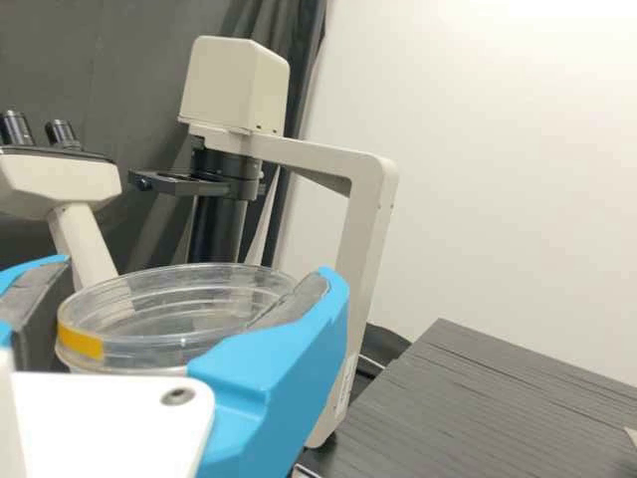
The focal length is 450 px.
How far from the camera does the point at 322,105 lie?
42.57 inches

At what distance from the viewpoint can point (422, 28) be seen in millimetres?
958

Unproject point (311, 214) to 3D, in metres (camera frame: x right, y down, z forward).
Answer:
(-0.019, -0.061, 1.158)

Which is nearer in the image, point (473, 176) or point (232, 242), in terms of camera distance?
point (232, 242)

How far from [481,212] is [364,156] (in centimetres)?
69.9

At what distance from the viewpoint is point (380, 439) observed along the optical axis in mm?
379

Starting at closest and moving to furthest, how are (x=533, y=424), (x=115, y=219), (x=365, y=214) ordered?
(x=365, y=214) < (x=533, y=424) < (x=115, y=219)

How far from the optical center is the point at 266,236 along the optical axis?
118.8cm

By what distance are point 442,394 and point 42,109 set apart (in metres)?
0.661

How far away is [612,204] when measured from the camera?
32.36 inches

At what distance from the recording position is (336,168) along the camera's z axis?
0.311 m

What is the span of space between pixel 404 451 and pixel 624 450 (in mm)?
255

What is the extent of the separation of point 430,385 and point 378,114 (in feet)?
2.253

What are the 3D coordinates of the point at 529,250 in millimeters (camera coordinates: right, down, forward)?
(414, 24, 887)

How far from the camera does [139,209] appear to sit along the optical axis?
0.901 meters

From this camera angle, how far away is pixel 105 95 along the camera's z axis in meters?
0.723

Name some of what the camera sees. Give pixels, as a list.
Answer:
- dish [189,300]

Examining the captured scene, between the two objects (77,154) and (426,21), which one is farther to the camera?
(426,21)
